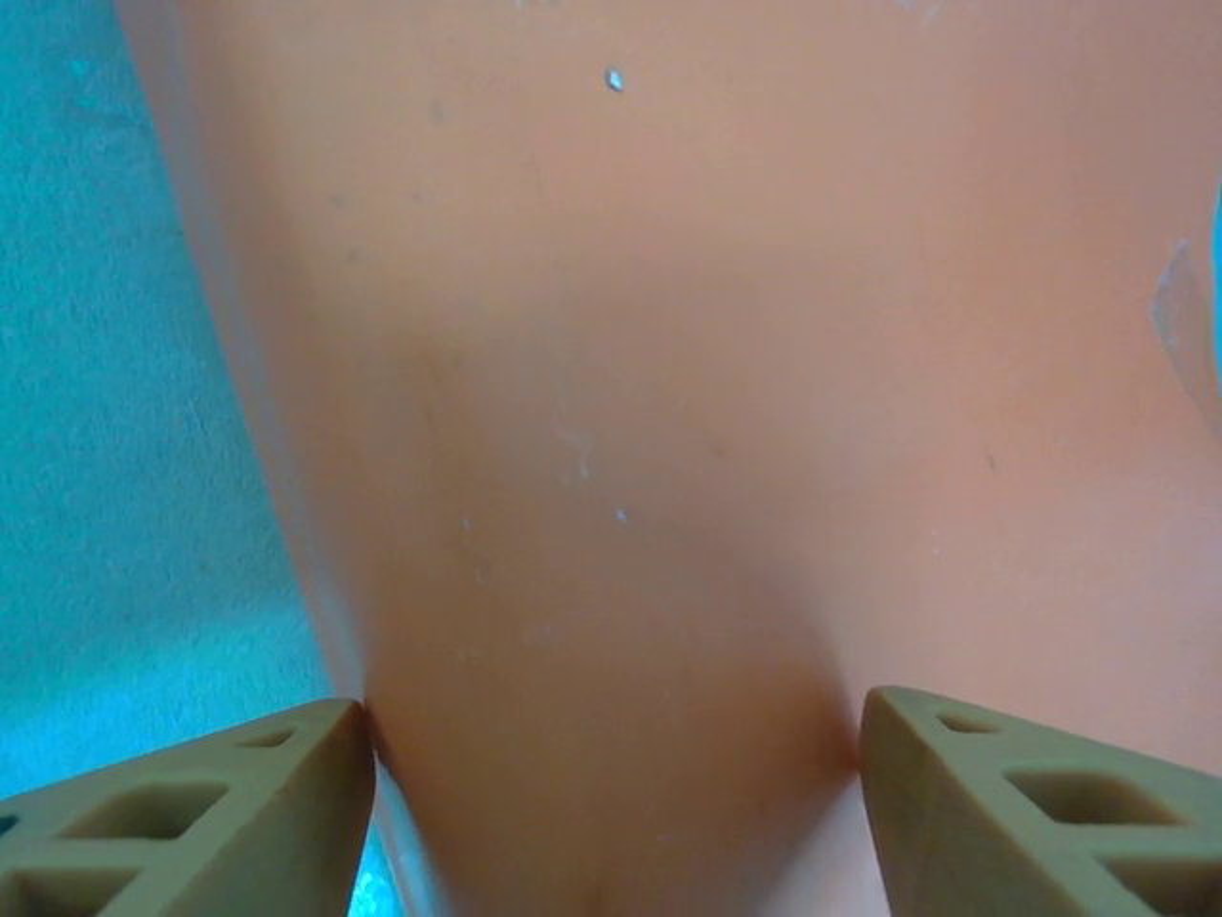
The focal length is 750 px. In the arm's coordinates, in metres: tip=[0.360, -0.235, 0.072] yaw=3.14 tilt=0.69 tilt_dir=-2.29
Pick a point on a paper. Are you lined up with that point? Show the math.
Paper: pixel (724, 384)
Going straight down, the gripper lands at: (609, 725)
Error right in the picture ≈ 0.013 m
Error up in the picture ≈ 0.043 m
Picture right, in the arm's axes = (cos(yaw), sin(yaw)) = (cos(3.14), sin(3.14)) = (-1.000, 0.002)
Picture up, in the arm's axes = (-sin(yaw), cos(yaw)) = (-0.002, -1.000)
Move = error right × picture right + error up × picture up = 0.013 × (-1.000, 0.002) + 0.043 × (-0.002, -1.000) = (-0.013, -0.043) m
Goal = tip + move = (0.360, -0.235) + (-0.013, -0.043) = (0.347, -0.278) m
Length of the move = √((-0.013)² + (-0.043)²) = 0.045 m
Lined up (within 0.02 m)? 0.045 ≥ 0.02, so no
